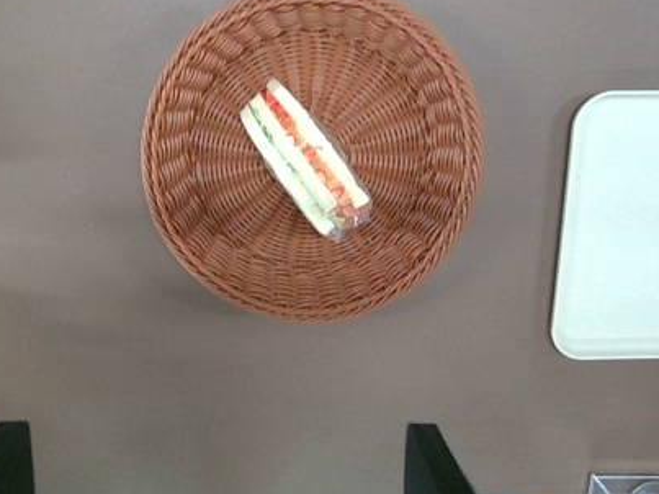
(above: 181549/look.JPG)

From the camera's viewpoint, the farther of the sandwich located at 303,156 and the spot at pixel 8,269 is the spot at pixel 8,269.
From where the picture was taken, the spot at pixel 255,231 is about 60.2 centimeters away.
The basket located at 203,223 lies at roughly 58.6 centimeters from the camera.
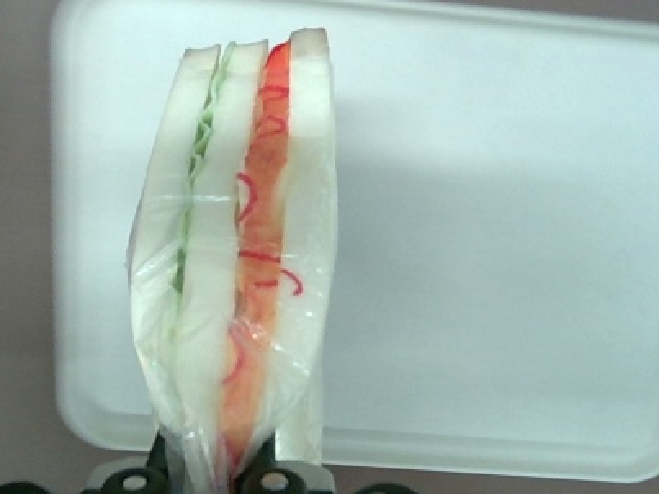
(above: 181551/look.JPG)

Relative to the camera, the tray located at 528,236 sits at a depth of 36.2 centimeters.
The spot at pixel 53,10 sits 30.1 centimeters from the camera.
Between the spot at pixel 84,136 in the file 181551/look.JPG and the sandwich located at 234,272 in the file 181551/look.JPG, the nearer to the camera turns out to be the sandwich located at 234,272 in the file 181551/look.JPG.
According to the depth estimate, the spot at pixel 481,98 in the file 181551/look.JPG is 33.5 centimeters from the camera.
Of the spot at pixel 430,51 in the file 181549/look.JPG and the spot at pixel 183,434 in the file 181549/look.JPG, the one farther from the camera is the spot at pixel 183,434 in the file 181549/look.JPG.
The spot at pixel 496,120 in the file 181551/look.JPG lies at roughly 33.9 centimeters from the camera.
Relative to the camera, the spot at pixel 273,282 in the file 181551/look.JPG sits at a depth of 13.3 centimeters.
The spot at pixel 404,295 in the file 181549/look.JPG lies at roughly 58.7 centimeters from the camera.
